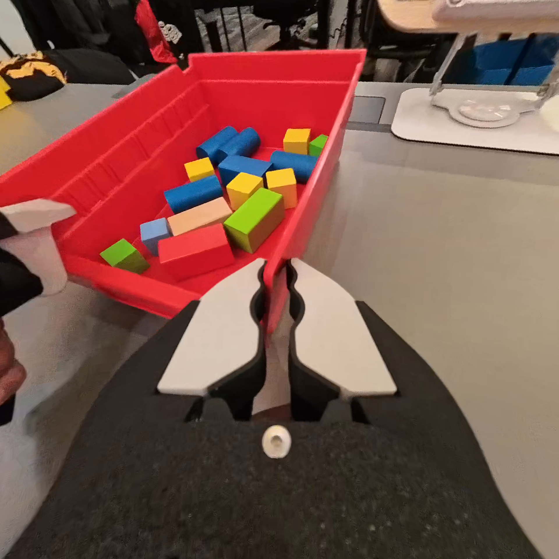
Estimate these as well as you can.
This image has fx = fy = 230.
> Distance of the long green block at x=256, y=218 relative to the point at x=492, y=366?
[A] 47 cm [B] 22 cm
B
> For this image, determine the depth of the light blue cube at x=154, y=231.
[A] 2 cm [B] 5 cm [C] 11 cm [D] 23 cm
D
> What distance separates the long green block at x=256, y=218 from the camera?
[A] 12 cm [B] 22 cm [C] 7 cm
B
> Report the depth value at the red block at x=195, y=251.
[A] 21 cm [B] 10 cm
A
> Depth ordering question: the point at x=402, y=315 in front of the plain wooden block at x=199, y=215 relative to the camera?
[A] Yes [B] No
A
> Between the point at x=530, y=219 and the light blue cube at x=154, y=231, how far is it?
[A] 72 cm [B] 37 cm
B
